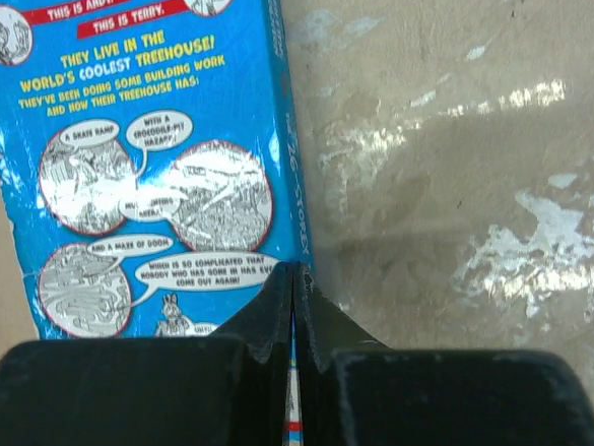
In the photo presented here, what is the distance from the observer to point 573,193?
135 millimetres

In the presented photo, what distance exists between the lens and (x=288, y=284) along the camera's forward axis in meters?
0.118

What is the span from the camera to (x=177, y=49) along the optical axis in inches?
5.81

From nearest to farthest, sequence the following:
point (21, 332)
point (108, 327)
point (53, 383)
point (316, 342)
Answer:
point (53, 383) < point (316, 342) < point (108, 327) < point (21, 332)

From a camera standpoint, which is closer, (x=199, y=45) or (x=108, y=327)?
(x=199, y=45)

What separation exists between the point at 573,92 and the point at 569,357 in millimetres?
93

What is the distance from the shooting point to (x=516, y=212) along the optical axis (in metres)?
0.141

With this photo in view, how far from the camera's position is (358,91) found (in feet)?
0.498

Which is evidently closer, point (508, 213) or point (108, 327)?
point (508, 213)

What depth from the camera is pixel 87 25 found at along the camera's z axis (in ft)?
0.508

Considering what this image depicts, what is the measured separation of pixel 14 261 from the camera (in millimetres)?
232

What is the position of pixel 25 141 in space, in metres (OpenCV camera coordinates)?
(-0.117, -0.035, 0.170)

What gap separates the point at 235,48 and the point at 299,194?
0.190 ft

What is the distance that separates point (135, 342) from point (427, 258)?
13.7 centimetres

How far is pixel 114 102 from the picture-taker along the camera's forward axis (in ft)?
0.519

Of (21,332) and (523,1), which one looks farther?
(21,332)

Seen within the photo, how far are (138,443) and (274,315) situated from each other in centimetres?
6.5

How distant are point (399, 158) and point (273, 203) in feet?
0.166

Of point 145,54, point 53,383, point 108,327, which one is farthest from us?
point 108,327

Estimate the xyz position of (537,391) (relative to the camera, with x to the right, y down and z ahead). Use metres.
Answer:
(0.019, 0.013, 0.031)

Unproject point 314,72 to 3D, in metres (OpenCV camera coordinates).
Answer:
(0.007, -0.059, 0.156)

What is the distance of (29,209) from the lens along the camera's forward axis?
6.95 inches

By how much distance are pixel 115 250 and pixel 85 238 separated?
0.050ft
